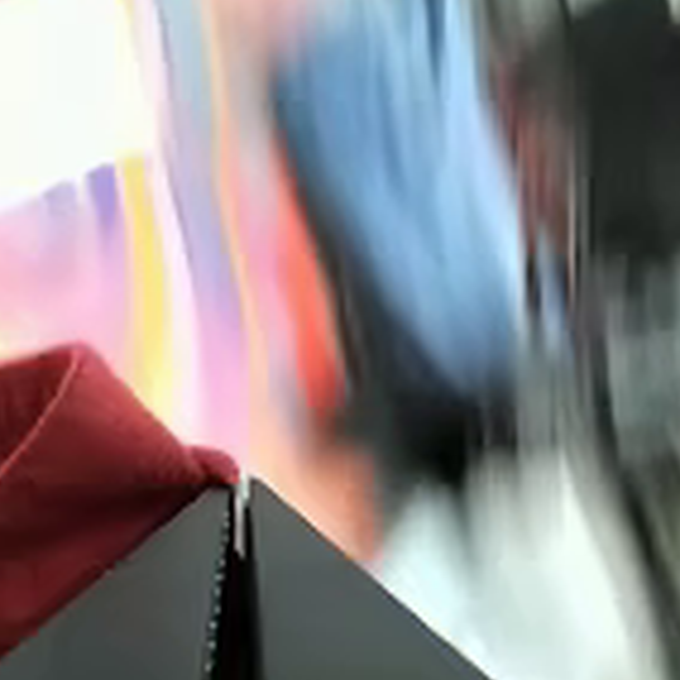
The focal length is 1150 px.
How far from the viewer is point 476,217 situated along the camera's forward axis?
909 millimetres

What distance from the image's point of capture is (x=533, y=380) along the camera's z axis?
92.9 centimetres

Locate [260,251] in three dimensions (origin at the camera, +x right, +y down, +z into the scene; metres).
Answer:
(-0.054, -0.060, 0.783)

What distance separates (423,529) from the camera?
0.87 meters

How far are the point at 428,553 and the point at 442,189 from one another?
0.912ft

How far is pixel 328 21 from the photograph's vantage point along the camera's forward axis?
87.3 centimetres

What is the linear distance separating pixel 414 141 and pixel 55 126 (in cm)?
33.9

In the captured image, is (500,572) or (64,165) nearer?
(64,165)

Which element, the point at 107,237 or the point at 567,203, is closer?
the point at 107,237

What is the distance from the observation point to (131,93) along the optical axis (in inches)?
27.70

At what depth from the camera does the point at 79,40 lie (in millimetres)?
670

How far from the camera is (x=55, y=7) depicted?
0.66m

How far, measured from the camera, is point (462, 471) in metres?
0.91

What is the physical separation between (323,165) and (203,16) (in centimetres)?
14.1

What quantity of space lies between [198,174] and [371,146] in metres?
0.18

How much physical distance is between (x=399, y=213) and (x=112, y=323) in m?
0.32

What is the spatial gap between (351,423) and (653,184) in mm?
318

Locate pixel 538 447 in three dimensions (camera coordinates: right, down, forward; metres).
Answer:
(0.157, 0.086, 0.930)

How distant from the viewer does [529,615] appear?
911 mm

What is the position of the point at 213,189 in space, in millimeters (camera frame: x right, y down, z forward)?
(-83, -99, 753)
